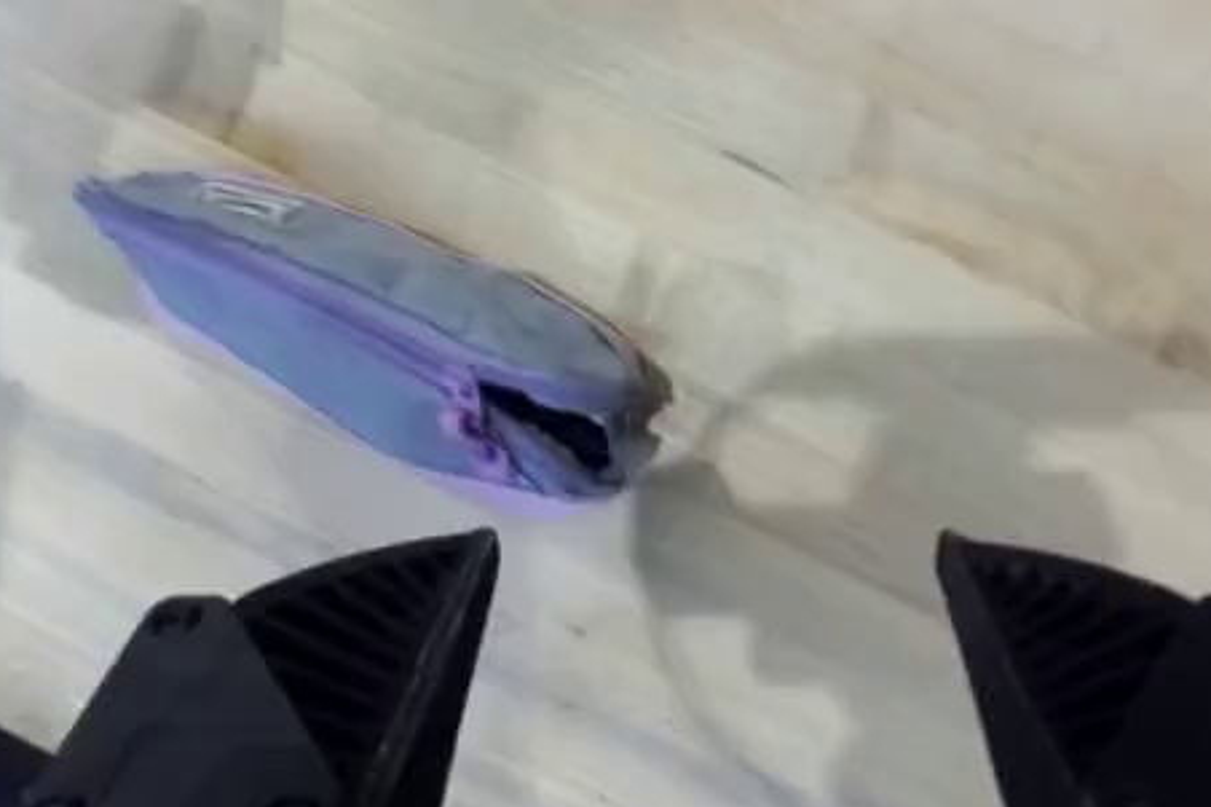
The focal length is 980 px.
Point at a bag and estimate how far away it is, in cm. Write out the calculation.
Pixel: (416, 339)
Edges: (101, 226), (655, 442)
Apparent size = sqrt((655 - 101)^2 + (442 - 226)^2) = 595 px
True size: about 21.4 cm
Distance from the camera = focal length * true size / apparent size = 980 * 21.4 / 595 = 35.2 cm
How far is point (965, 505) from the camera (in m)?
0.407
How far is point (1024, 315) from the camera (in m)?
0.398
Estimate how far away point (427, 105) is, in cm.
41.6
